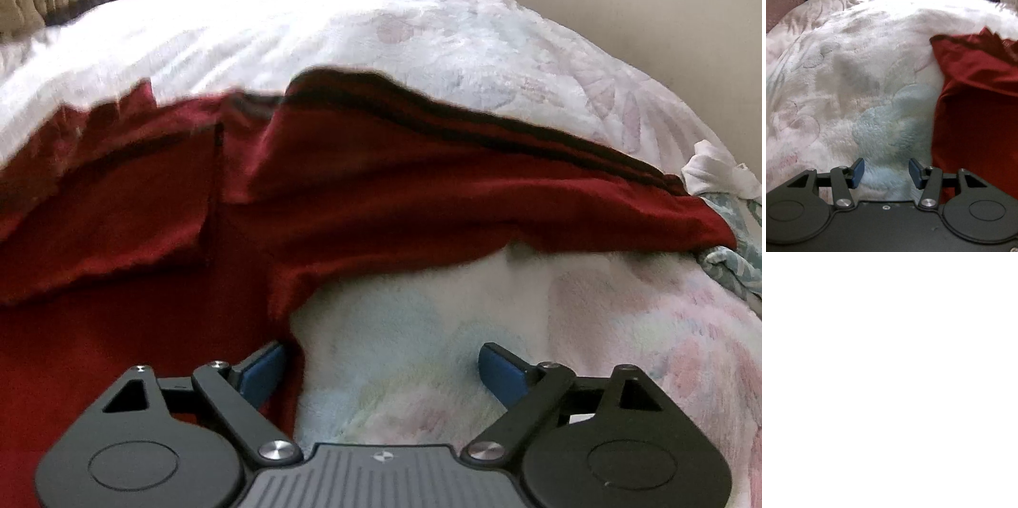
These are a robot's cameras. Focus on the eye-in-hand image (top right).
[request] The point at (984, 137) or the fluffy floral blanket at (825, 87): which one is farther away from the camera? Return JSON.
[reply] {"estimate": "fluffy floral blanket at (825, 87)"}
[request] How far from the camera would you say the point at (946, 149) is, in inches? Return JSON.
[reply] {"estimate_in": 5.6}
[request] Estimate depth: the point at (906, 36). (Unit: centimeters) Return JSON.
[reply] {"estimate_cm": 29.1}
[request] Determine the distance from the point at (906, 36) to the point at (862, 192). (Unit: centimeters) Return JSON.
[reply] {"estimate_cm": 32.6}
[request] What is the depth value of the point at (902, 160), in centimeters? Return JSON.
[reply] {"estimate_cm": 15.3}
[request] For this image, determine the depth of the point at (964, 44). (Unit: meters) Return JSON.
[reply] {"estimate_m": 0.213}
